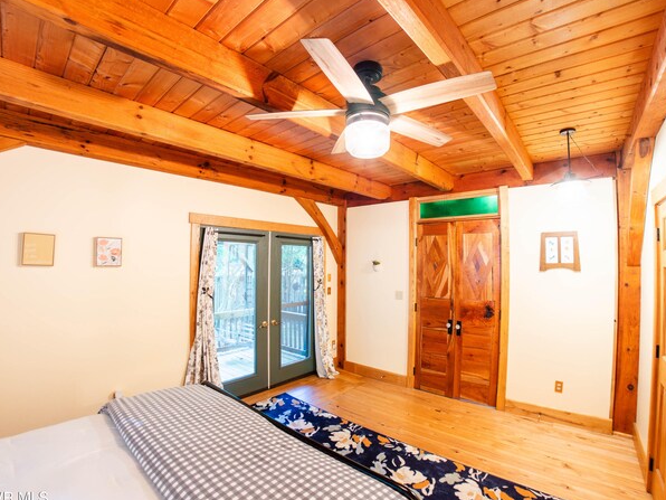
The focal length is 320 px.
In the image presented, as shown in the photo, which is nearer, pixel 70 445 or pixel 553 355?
pixel 70 445

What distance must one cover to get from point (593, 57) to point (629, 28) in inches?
8.4

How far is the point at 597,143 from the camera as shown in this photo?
287cm

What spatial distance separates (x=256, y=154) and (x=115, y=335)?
6.79 ft

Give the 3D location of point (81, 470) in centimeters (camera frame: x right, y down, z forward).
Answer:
(-118, 104, 153)

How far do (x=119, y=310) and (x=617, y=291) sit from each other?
4.71m

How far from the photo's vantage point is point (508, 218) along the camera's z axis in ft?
11.8

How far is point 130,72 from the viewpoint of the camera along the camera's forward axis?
6.28ft

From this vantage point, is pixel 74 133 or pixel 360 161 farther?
pixel 360 161

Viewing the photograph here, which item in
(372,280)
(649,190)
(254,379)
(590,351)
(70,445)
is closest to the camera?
(70,445)

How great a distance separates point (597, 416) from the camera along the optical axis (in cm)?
311

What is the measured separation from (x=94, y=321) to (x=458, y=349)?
381 cm

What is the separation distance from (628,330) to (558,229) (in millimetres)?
1128

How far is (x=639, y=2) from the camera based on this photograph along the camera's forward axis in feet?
4.32

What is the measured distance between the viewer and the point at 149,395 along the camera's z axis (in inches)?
88.1

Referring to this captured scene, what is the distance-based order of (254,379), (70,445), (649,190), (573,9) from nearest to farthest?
1. (573,9)
2. (70,445)
3. (649,190)
4. (254,379)

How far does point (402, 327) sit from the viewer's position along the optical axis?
435 cm

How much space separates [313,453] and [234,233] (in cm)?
276

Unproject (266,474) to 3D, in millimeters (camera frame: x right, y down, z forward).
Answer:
(-281, 958, 1367)

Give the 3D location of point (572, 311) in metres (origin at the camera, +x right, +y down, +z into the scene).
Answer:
(2.46, 0.63, 3.24)

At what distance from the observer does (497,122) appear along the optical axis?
6.68 ft

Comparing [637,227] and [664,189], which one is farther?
[637,227]

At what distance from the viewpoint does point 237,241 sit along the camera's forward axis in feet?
12.7
